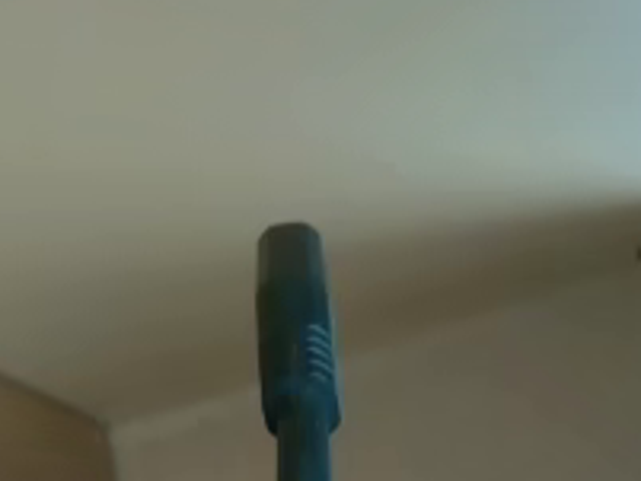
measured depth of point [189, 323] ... 100.6 cm
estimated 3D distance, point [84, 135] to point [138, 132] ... 3.7 cm
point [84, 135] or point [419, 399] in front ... point [84, 135]
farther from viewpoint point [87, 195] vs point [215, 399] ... point [215, 399]
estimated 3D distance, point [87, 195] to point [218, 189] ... 10.1 cm
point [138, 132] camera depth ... 72.8 cm
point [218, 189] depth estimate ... 81.2 cm
